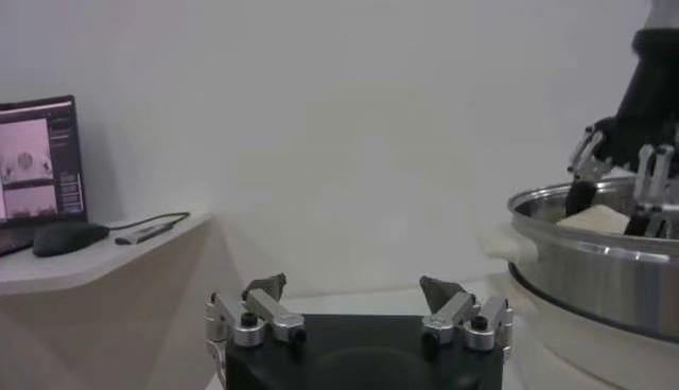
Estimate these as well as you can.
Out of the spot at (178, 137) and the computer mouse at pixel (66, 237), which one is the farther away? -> The spot at (178, 137).
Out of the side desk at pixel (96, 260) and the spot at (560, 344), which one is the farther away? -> The side desk at pixel (96, 260).
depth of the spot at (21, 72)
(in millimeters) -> About 736 millimeters.
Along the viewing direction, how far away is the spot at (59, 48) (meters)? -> About 0.721 meters.
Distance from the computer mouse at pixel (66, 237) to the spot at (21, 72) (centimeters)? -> About 48.5 centimeters.
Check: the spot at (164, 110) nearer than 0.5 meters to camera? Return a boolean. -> False
